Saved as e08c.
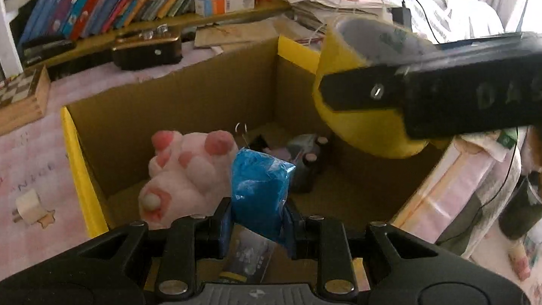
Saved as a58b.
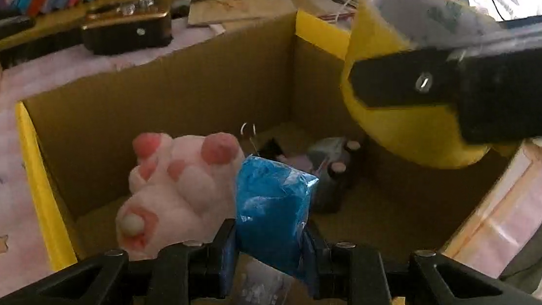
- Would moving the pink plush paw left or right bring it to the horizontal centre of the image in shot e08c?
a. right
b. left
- a.
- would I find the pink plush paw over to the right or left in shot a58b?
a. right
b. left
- b.
